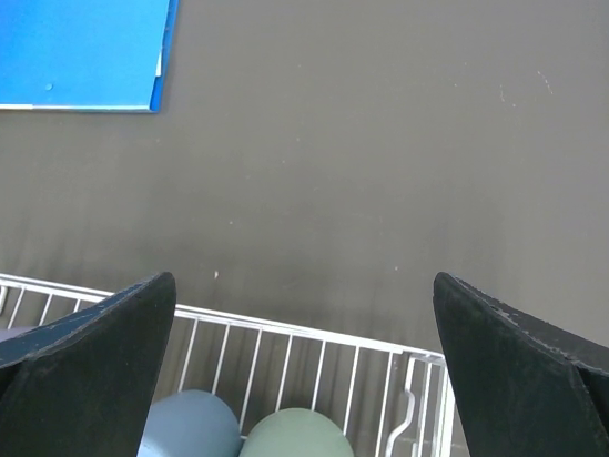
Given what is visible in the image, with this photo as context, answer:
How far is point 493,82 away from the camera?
0.446m

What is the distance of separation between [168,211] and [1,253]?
17.0cm

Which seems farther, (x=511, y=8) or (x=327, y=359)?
(x=511, y=8)

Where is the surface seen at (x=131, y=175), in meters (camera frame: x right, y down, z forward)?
(-0.176, -0.054, 0.444)

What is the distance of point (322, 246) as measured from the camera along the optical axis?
0.412m

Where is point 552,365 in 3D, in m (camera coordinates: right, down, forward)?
(0.045, 0.025, 0.077)

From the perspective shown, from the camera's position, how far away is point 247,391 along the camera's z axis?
380 mm

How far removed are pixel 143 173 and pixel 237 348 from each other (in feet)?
0.659

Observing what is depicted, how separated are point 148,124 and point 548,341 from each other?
1.471 ft

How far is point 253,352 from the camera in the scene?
0.390m

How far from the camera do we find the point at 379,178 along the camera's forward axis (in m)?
0.426

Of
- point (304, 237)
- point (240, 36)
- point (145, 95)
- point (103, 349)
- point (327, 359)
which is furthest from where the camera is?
point (240, 36)

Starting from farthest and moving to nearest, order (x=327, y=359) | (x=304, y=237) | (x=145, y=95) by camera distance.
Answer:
(x=145, y=95)
(x=304, y=237)
(x=327, y=359)

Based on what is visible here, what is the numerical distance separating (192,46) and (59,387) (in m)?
0.469

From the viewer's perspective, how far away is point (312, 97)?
0.455m

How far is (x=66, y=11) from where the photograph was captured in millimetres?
493

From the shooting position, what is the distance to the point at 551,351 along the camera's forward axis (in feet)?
0.270

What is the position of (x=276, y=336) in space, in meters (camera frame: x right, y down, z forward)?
(-0.025, 0.097, 0.393)

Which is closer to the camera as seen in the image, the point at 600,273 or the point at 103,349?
the point at 103,349

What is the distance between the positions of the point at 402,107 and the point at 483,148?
0.091 metres

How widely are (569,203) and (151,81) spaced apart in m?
0.437

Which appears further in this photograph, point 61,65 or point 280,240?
point 61,65

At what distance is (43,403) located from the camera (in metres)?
0.077
